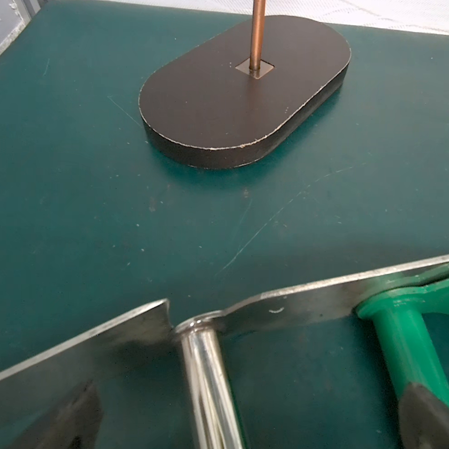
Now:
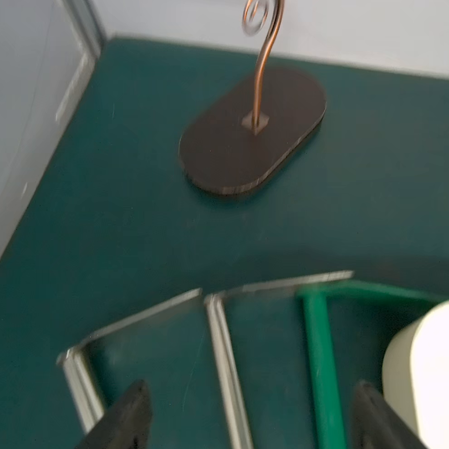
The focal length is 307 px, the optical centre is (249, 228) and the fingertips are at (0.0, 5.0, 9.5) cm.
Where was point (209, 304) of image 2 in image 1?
[188, 335]
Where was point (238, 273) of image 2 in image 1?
[238, 284]
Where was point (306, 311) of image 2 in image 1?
[386, 338]
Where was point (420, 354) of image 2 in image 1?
out of view
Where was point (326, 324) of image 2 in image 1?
[432, 358]
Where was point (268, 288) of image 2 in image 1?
[317, 291]
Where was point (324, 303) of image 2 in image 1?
[421, 322]
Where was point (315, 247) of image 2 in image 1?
[369, 237]
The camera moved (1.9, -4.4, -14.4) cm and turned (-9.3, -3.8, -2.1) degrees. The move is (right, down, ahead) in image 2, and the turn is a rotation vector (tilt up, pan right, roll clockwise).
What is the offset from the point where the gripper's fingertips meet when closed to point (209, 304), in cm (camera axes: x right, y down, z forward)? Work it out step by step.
Match in image 1: (188, 335)
Lens distortion: small, but non-square pixels can throw off triangulation
Depth by eye ≈ 28.2 cm
Right of the camera ≈ -3.7 cm
Down from the camera ≈ 6.5 cm
Offset = (right, down, depth) - fingertips = (-3.7, 6.5, 28.2) - (0.0, 5.0, 9.5) = (-3.7, 1.5, 18.7) cm
If I closed now, would that point be between the fingertips? no
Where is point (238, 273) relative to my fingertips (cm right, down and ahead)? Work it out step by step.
Match in image 1: (238, 284)
Lens distortion: small
With the camera's turn undone = (238, 284) rotated by (9.3, 3.8, 2.1) degrees = (257, 233)
Shift in y = 233 - 273 = -40 px
Pixels from centre = 233 - 228 = 5 px
Depth = (focal length · move down - pixels from centre · move ahead) / shift = (307 · (-4.4) - 5 · (-14.4)) / (-40) = (-1350.8 - (-72)) / (-40) = -1278.8 / (-40) = 32.0 cm
Right of the camera ≈ -1.2 cm
Down from the camera ≈ 4.4 cm
Offset = (right, down, depth) - fingertips = (-1.2, 4.4, 32.0) - (0.0, 5.0, 9.5) = (-1.2, -0.6, 22.5) cm
If I closed now, would that point be between the fingertips? no
